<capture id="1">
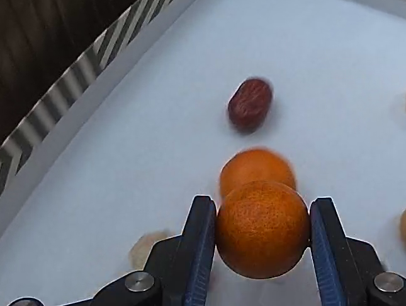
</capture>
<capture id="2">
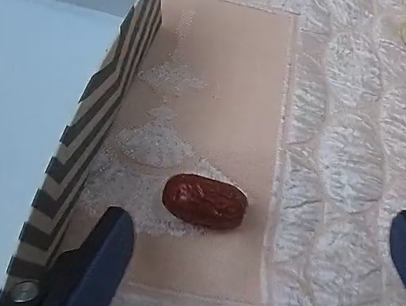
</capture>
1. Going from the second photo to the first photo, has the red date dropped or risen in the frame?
risen
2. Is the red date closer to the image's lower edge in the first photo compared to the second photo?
no
